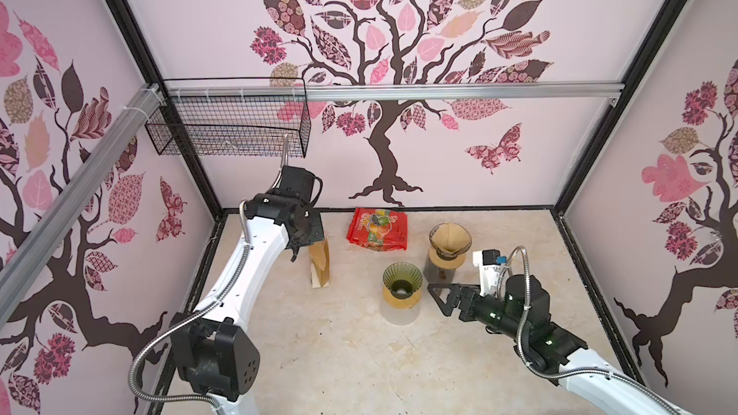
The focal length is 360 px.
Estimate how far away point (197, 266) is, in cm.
113.8
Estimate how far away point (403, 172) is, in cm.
119.0
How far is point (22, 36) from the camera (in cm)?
57.5
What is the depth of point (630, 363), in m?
0.953
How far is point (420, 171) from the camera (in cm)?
118.5
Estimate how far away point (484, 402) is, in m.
0.840
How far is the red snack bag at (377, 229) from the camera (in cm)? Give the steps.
Edges: (347, 229), (407, 229)
True size ~ 18.6 cm
Size in pixels = 407 - 347 = 60 px
Distance = focal length * true size / size in pixels = 360 * 18.6 / 60 = 111.6 cm
